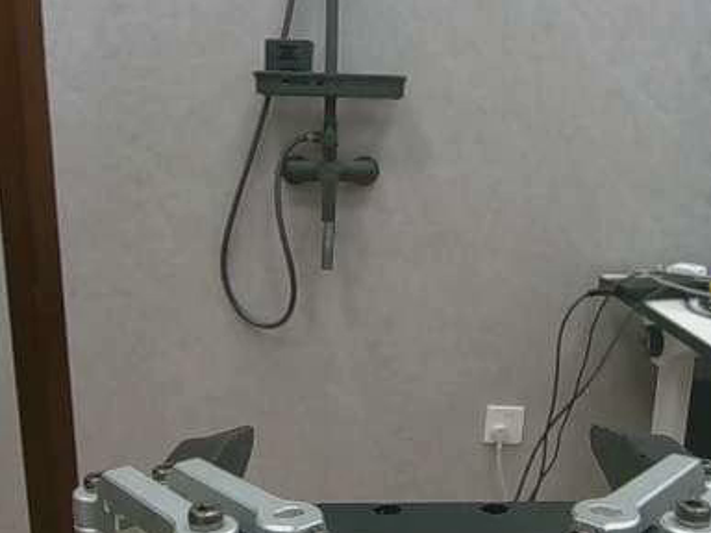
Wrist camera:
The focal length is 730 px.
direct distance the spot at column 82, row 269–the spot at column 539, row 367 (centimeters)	101
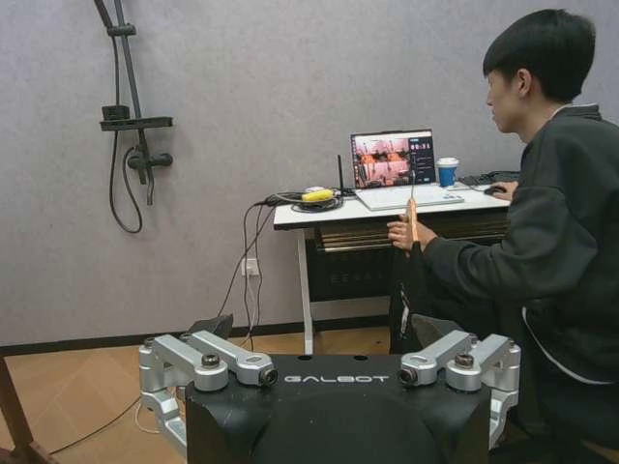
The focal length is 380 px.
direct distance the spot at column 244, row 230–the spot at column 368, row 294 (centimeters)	67
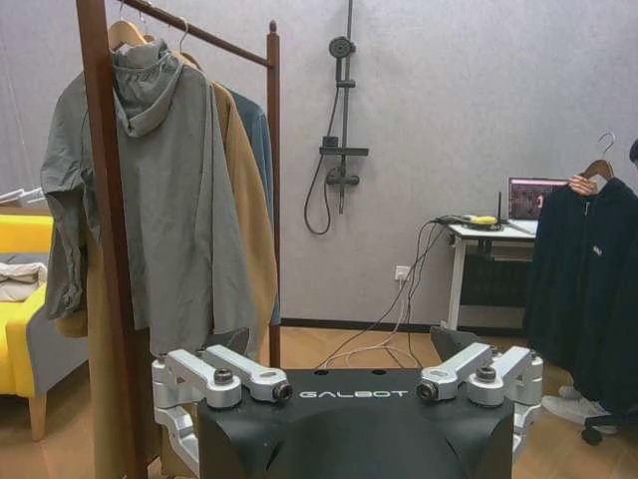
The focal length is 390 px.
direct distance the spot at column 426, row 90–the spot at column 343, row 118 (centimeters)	50
